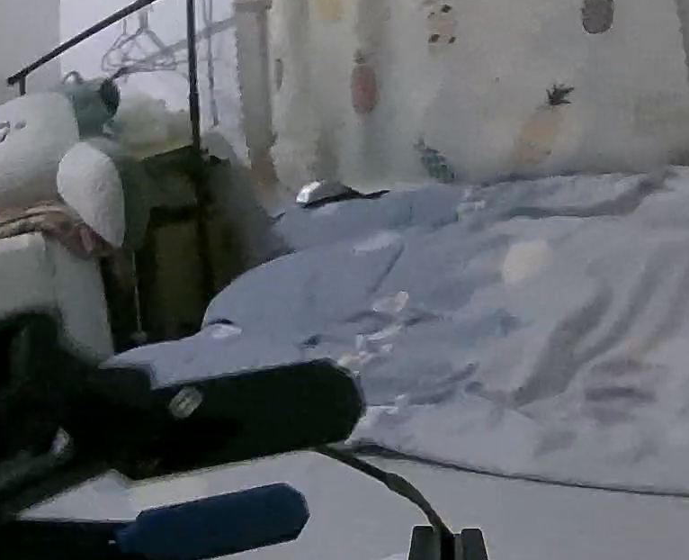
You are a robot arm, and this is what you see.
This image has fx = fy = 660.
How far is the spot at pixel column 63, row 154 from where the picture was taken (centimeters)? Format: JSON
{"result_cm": 143.8}
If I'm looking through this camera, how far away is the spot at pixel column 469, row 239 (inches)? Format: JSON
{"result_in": 39.8}
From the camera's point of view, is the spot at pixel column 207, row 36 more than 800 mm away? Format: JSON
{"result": true}
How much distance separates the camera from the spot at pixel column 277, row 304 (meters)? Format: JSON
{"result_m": 1.243}
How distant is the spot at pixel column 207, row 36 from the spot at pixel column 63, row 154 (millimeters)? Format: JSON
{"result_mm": 566}
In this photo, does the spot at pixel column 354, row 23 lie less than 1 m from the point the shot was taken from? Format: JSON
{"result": false}
